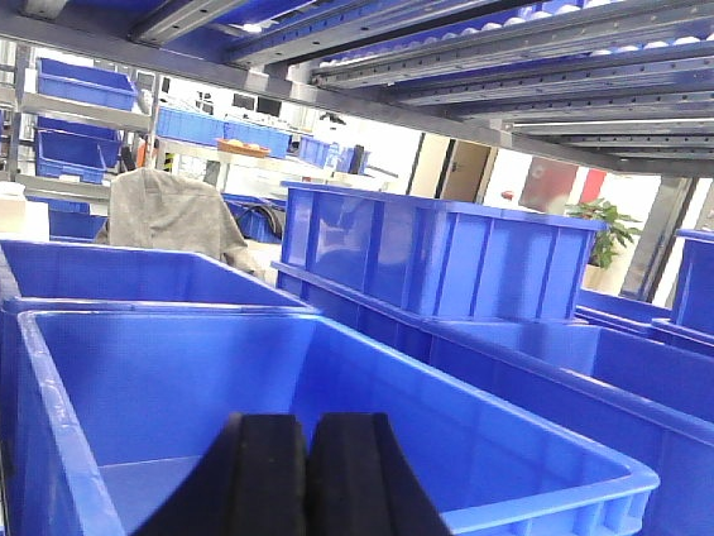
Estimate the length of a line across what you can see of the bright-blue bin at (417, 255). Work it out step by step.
Physical size: about 49.1 cm
Edge pixels: (284, 239), (581, 276)
Size in pixels = sqrt((581 - 284)^2 + (276 - 239)^2) = 299 px
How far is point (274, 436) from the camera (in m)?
0.108
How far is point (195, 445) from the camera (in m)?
0.679
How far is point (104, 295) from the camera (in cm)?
98.7
